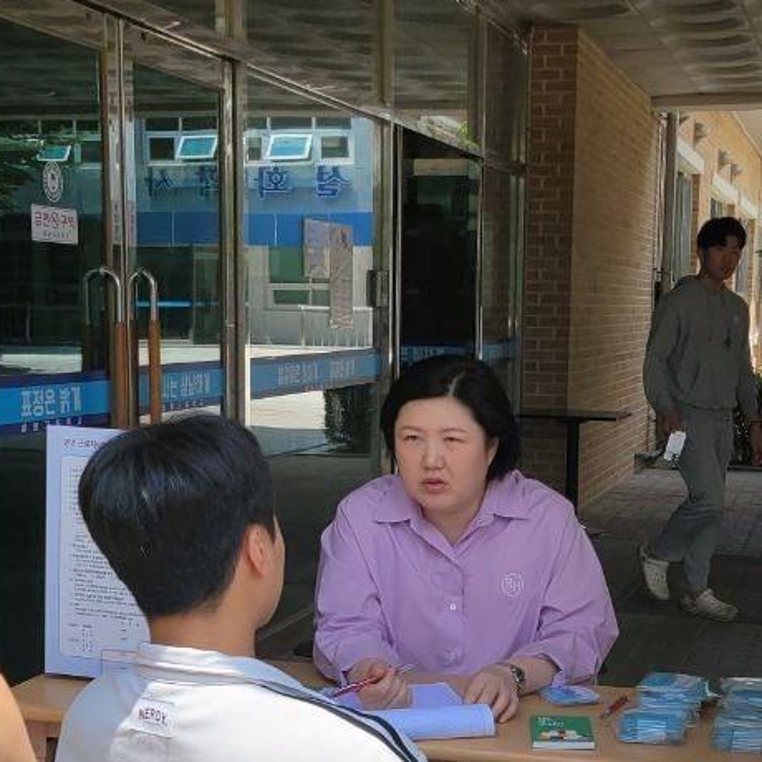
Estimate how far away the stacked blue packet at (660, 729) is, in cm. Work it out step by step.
Edge pixels: (618, 718), (695, 724)
Actual span ≈ 13.6 cm
Span in pixels = sqrt((695 - 618)^2 + (724 - 718)^2) = 77 px
Focal length ≈ 1460 px
Depth = focal length * actual span / span in pixels = 1460 * 13.6 / 77 = 257.9 cm
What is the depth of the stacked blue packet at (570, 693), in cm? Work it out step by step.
Edge pixels: (542, 693), (599, 698)
Actual span ≈ 11.4 cm
Span in pixels = sqrt((599 - 542)^2 + (698 - 693)^2) = 57 px
Depth = focal length * actual span / span in pixels = 1460 * 11.4 / 57 = 292.0 cm
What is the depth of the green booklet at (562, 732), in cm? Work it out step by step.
Edge pixels: (529, 732), (595, 732)
Actual span ≈ 11.6 cm
Span in pixels = 595 - 529 = 66 px
Depth = focal length * actual span / span in pixels = 1460 * 11.6 / 66 = 256.6 cm
